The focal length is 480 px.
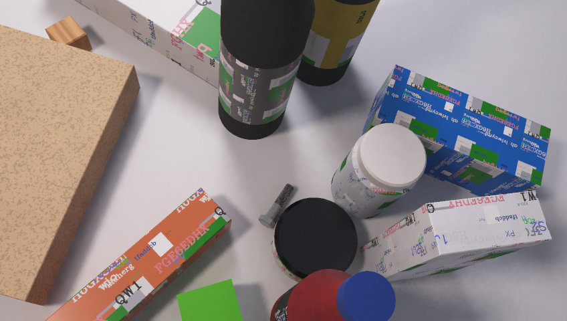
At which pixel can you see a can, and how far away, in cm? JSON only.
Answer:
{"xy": [313, 238], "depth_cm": 47.8}

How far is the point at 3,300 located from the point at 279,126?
326 millimetres

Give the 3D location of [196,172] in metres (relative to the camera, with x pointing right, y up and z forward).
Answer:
(-0.094, -0.013, 0.522)

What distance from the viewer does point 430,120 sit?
50.1 cm

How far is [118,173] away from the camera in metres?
0.510

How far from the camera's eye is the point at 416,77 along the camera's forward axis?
519 mm

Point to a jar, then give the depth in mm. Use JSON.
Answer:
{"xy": [378, 170], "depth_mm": 428}

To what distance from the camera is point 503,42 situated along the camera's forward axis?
646mm

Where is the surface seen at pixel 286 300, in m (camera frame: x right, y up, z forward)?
(0.002, -0.112, 0.386)

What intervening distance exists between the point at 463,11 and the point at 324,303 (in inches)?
19.85

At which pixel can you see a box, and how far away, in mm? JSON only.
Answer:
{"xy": [457, 235], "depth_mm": 350}

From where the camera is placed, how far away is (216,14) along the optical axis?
0.530m

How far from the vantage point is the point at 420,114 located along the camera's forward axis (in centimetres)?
50.2

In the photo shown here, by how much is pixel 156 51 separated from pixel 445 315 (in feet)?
1.428

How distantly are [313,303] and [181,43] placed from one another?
322mm

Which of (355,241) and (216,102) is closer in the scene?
(355,241)

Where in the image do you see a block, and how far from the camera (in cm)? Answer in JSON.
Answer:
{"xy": [69, 34], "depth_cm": 52.6}

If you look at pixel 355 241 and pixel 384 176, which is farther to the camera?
pixel 355 241

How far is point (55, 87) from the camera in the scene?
483 mm

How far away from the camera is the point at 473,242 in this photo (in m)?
0.350

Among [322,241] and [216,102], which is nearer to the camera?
[322,241]
